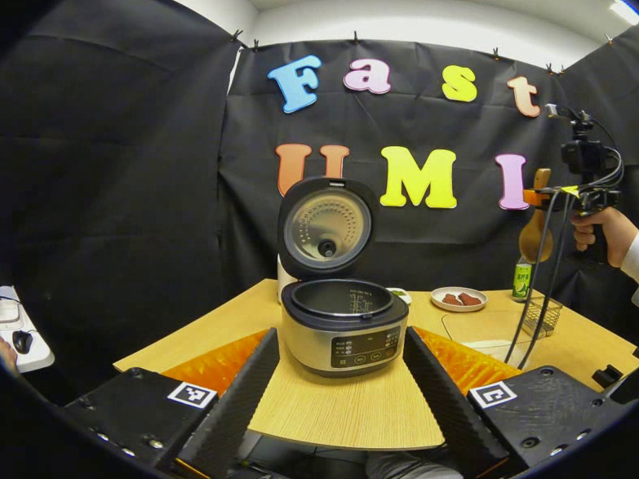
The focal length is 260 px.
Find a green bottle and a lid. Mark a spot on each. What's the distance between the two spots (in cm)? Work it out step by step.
Green bottle: at (524, 268), depth ≈ 75.5 cm
Lid: at (328, 207), depth ≈ 54.2 cm
Difference in the image plane ≈ 69.7 cm
Depth difference = 75.5 - 54.2 = 21.3 cm
Distance = sqrt(difference in the image plane^2 + depth difference^2) = sqrt(69.7^2 + 21.3^2) = 72.9 cm
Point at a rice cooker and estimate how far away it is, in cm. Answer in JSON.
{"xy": [342, 328], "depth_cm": 36.3}
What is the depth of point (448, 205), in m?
1.10
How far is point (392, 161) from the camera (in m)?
1.11
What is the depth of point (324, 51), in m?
1.07
